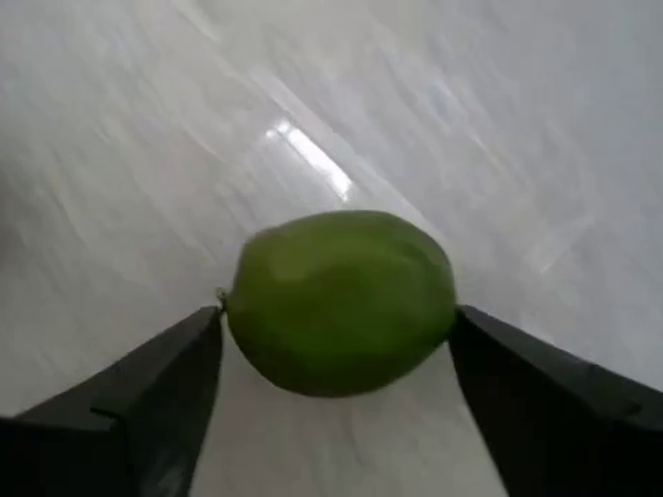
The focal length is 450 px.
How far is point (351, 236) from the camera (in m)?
0.095
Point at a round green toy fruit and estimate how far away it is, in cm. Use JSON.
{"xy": [341, 300], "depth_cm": 9.2}
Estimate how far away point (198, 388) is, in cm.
8.6
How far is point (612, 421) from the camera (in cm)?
5.8
